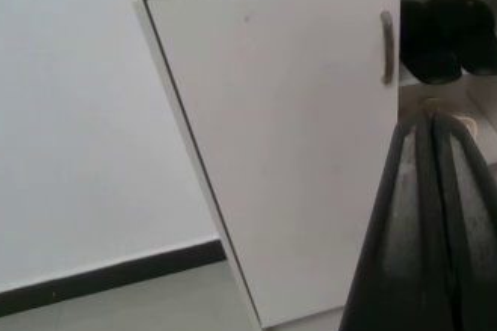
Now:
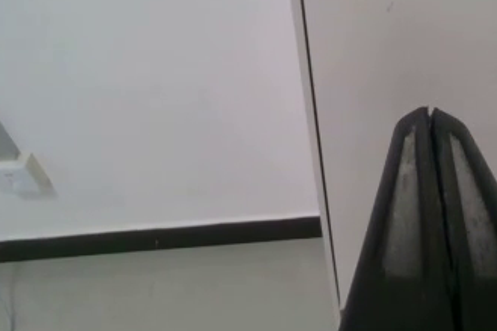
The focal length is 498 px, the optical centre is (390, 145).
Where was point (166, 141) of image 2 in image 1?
[46, 184]
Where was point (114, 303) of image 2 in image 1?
out of view
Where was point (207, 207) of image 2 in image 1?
[107, 248]
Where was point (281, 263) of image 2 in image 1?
[198, 292]
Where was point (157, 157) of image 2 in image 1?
[39, 204]
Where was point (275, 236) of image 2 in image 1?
[188, 265]
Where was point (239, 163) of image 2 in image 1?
[134, 196]
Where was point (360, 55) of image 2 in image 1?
[225, 68]
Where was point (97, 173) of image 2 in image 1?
out of view
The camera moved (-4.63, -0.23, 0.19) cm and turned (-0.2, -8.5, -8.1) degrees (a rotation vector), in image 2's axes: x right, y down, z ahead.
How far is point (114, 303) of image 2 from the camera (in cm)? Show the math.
Same point in image 1: out of view, so can't triangulate
Estimated depth ≈ 103.8 cm
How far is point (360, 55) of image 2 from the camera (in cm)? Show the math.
Same point in image 1: (225, 68)
Lens distortion: small
Without the rotation = (225, 68) rotated by (0.2, 8.5, 8.1) degrees = (315, 52)
Parallax in x = 315 - 360 = -45 px
Pixels from centre = 315 - 390 = -75 px
Depth = (focal length * move right - pixels from centre * move ahead) / parallax = (498 * (-4.63) - (-75) * 0.19) / (-45) = (-2305.74 - (-14.25)) / (-45) = -2291.49 / (-45) = 50.9 cm
